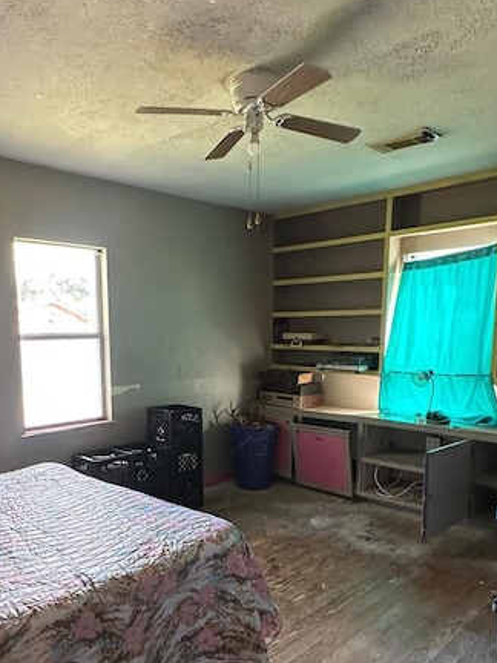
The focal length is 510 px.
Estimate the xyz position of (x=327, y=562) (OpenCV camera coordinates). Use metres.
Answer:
(0.51, 1.53, 3.24)

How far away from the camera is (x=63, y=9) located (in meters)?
1.95

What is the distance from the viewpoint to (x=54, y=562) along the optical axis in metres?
1.68

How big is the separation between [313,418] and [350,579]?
6.39 ft

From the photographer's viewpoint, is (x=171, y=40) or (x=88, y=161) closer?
(x=171, y=40)

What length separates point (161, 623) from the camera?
5.45 ft

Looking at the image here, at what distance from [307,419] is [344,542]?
1490 mm

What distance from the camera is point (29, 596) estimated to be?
1442mm

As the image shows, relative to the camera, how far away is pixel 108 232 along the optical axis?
4081 millimetres

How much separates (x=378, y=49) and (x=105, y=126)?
1.47 metres

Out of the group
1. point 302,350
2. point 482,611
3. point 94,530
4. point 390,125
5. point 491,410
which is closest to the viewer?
point 94,530

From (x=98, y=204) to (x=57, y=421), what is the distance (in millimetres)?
1686

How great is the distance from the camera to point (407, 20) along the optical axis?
219 centimetres

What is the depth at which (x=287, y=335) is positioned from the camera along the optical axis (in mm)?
5487

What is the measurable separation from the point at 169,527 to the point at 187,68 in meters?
1.97

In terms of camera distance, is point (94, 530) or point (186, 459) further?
point (186, 459)

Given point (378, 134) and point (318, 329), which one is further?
point (318, 329)

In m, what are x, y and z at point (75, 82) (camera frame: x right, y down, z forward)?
(-0.80, -1.10, 2.47)

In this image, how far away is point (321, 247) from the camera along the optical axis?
17.5 ft

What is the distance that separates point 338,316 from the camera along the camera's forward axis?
5223 millimetres

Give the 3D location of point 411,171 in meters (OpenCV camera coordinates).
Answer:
(1.18, -1.14, 4.26)

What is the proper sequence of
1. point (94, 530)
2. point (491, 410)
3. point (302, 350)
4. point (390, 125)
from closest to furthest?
1. point (94, 530)
2. point (390, 125)
3. point (491, 410)
4. point (302, 350)

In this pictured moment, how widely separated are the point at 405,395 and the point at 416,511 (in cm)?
100
